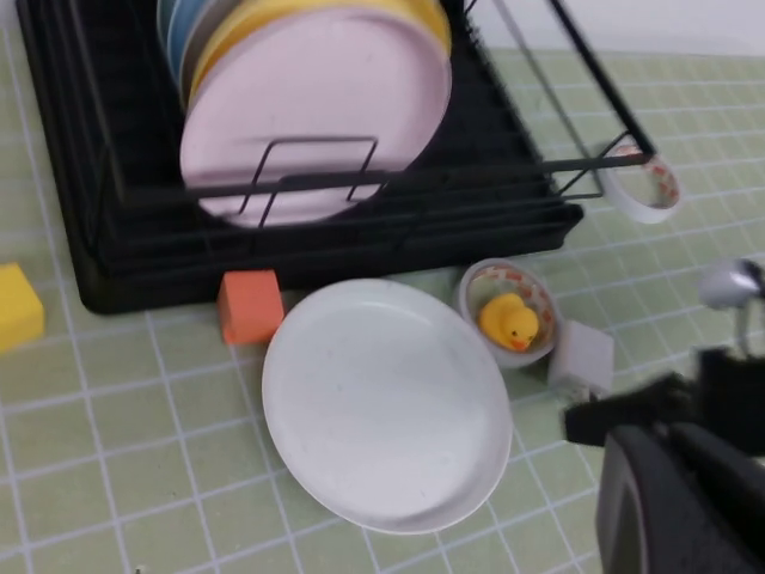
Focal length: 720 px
Does the right side of the frame lie nearer to the yellow duck than the left side does? yes
Which would less easily pass through a narrow gap, the plate near <386, 405> or the yellow duck? the plate
To drag the yellow duck toward the middle of the image, which side of it do you hold, left or right? left
